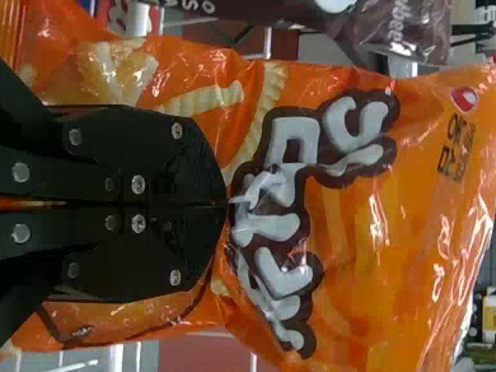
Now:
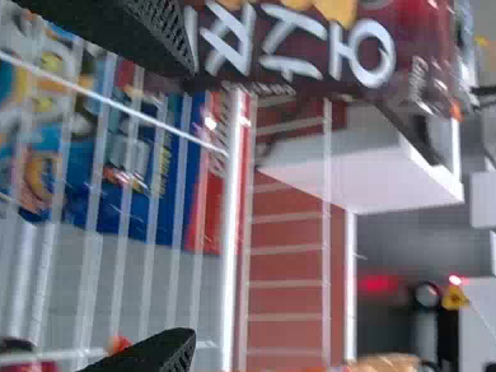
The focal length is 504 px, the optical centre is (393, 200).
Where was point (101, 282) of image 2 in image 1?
out of view
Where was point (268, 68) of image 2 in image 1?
out of view
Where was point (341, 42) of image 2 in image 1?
out of view
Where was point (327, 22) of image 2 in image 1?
out of view
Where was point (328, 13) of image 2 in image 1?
out of view
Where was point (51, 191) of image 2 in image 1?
out of view
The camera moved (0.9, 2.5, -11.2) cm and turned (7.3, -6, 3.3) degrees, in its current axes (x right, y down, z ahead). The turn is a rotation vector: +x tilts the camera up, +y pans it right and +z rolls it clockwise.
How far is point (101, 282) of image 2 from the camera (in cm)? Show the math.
Same point in image 1: out of view, so can't triangulate
Depth ~ 40.0 cm
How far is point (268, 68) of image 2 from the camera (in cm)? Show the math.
Same point in image 1: out of view, so can't triangulate
Depth ~ 36.5 cm
